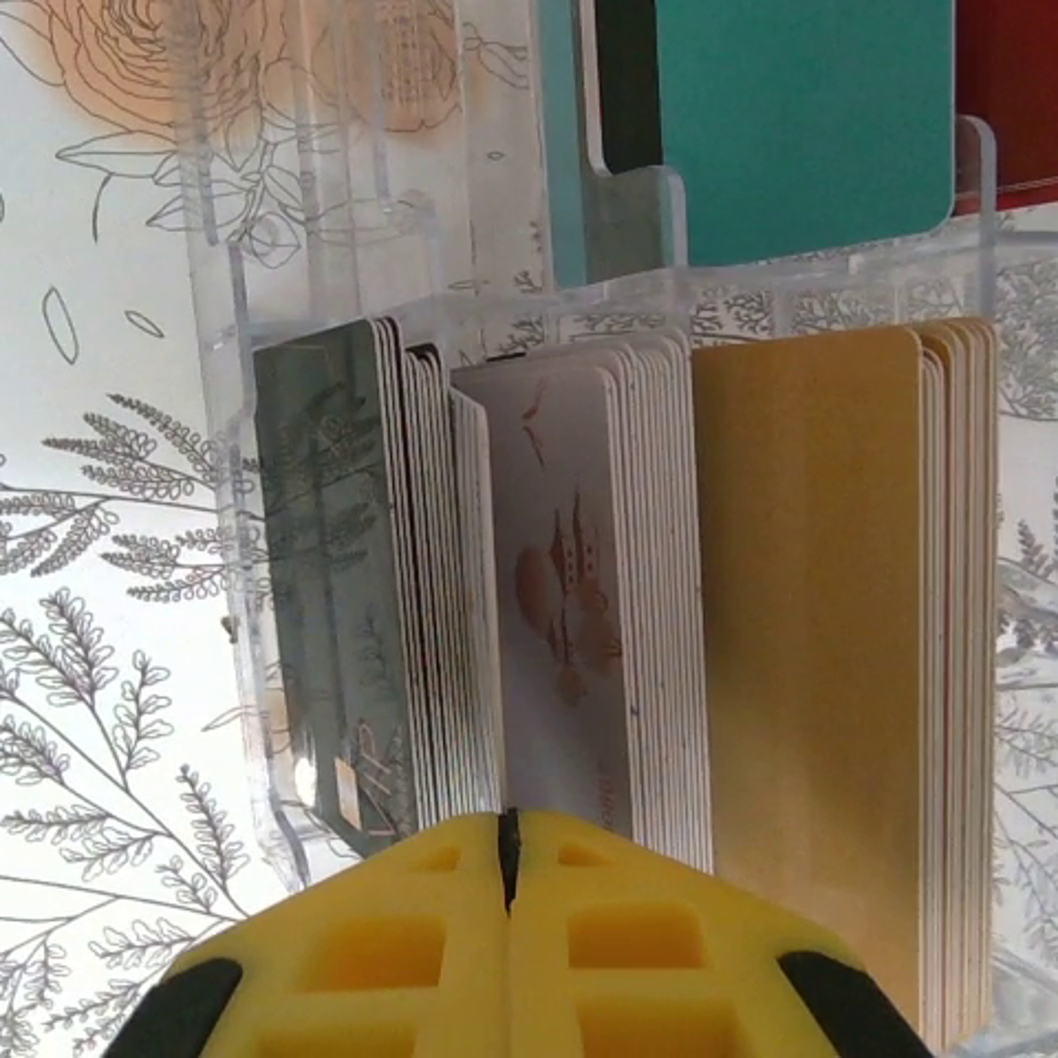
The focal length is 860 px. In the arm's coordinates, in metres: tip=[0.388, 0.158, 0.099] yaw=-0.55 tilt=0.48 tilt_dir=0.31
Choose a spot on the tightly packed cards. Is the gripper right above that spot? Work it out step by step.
Tightly packed cards: at (578, 616)
Where the gripper would land: (462, 800)
Error right in the picture ≈ 0.014 m
Error up in the picture ≈ 0.024 m
Picture right, in the arm's axes = (cos(yaw), sin(yaw)) = (cos(-0.55), sin(-0.55)) = (0.853, -0.523)
Picture up, in the arm's axes = (-sin(yaw), cos(yaw)) = (0.523, 0.853)
Move = error right × picture right + error up × picture up = 0.014 × (0.853, -0.523) + 0.024 × (0.523, 0.853) = (0.024, 0.013) m
New position = tip + move = (0.388, 0.158) + (0.024, 0.013) = (0.412, 0.171) m
Length of the move = √(0.024² + 0.013²) = 0.027 m
Lined up (within 0.02 m)? 0.027 ≥ 0.02, so no
